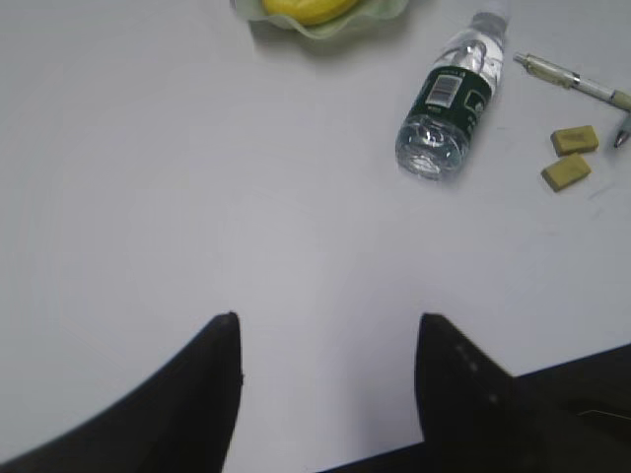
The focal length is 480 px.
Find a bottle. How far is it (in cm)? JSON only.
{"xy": [463, 79], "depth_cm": 39.9}
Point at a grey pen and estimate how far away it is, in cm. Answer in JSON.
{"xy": [625, 130], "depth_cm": 39.9}
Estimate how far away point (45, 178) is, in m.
0.469
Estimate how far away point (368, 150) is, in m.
0.447
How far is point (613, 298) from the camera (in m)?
0.379
